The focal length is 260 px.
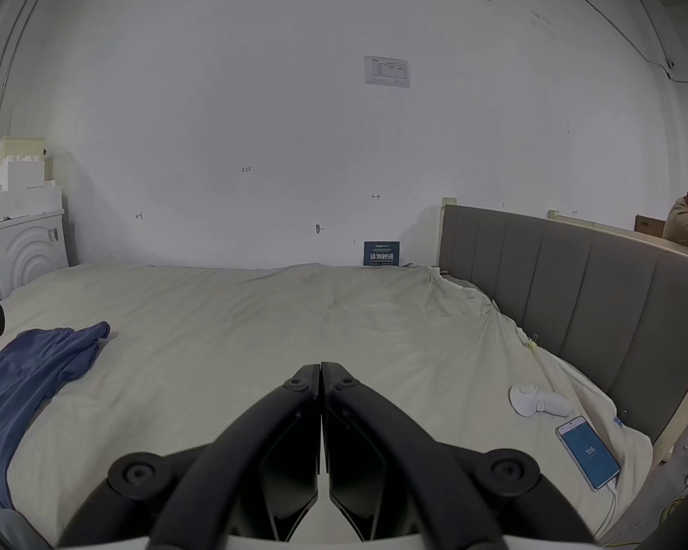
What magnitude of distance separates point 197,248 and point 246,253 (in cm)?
26.3

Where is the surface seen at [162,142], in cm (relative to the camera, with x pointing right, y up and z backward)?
(-91.0, 65.1, -97.4)

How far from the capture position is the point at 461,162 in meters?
1.16

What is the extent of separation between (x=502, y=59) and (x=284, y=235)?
63.91 inches

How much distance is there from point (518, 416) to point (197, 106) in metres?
1.58

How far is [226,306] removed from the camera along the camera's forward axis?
73.7 cm

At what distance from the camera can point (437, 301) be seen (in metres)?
0.78

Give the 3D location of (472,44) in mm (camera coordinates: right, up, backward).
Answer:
(756, 1255, -941)

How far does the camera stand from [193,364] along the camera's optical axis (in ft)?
1.52

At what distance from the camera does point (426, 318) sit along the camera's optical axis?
0.69m

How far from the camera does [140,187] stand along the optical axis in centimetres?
102.6

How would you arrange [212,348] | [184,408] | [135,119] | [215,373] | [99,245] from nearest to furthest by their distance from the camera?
[184,408], [215,373], [212,348], [135,119], [99,245]

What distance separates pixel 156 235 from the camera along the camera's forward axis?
1110mm

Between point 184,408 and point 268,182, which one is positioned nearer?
point 184,408

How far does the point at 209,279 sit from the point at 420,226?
39.13 inches

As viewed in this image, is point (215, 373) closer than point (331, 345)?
Yes

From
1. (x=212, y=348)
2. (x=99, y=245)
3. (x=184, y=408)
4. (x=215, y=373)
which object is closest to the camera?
(x=184, y=408)

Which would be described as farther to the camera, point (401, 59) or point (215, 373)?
point (401, 59)

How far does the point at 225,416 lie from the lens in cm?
36.0

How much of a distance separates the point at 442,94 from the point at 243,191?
1.10 m

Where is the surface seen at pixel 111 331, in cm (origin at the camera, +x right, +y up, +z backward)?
(-61.3, -16.8, -49.8)

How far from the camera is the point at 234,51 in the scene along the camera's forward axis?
0.87 m

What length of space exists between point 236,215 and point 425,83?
3.745 ft
